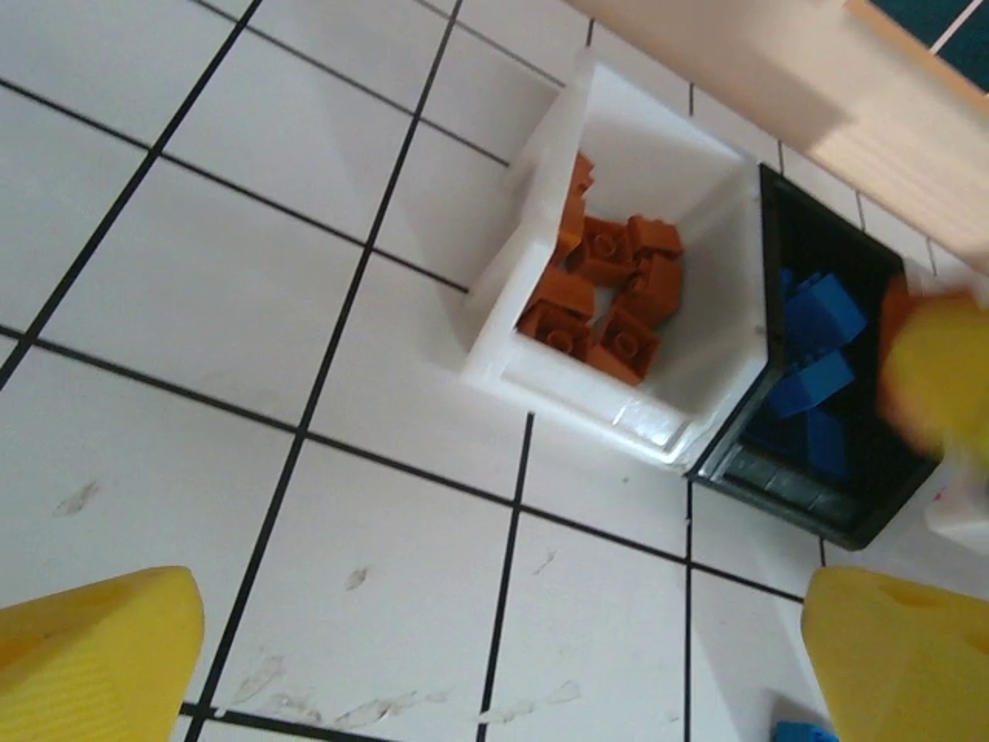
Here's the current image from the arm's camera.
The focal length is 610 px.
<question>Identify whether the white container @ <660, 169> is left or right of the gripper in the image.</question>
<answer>Right.</answer>
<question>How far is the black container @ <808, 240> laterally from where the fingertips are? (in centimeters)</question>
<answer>18.8cm to the right.</answer>
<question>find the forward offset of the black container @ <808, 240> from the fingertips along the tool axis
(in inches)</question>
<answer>Approximately 11.7in.</answer>
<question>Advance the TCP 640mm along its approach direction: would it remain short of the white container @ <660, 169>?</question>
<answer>No.</answer>
